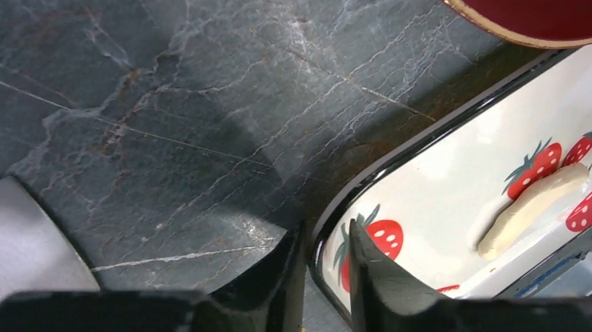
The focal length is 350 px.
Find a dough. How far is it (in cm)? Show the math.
Pixel: (549, 188)
Edge pixels: (477, 252), (581, 163)
Size in the image = √((581 − 477)² + (252 − 163)²) = 137 px
Real size ≈ 9.7 cm
Distance = focal length × real size / size in the image = 350 × 9.7 / 137 = 24.8 cm
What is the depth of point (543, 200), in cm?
24.4
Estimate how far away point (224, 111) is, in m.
0.102
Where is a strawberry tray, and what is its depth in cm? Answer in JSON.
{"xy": [575, 111], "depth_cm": 20.2}
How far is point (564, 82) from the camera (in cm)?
17.7
